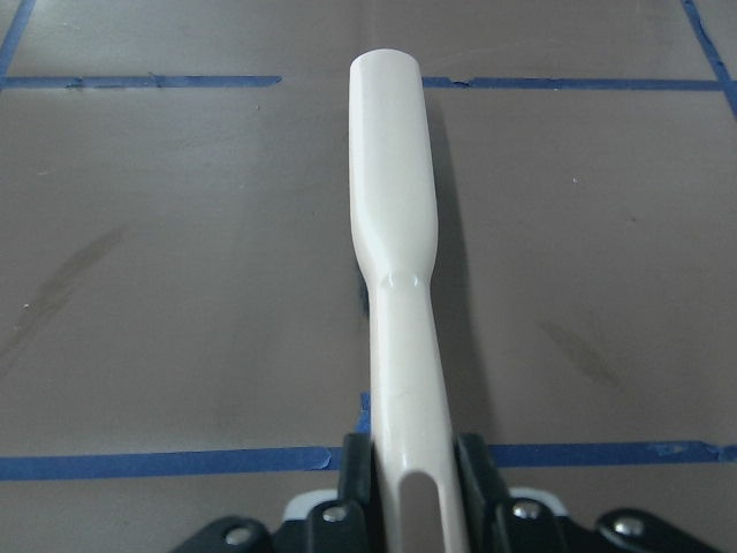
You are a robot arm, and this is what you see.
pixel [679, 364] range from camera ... 26.8 centimetres
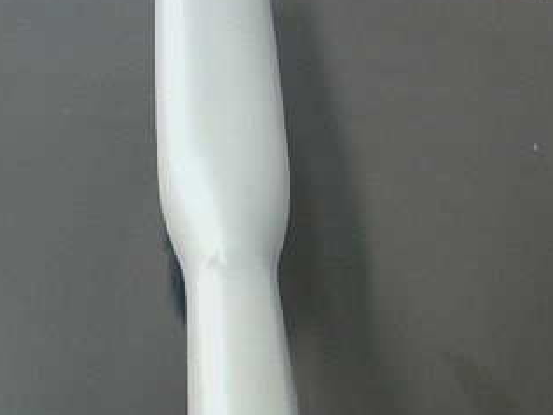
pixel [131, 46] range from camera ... 35.1 centimetres
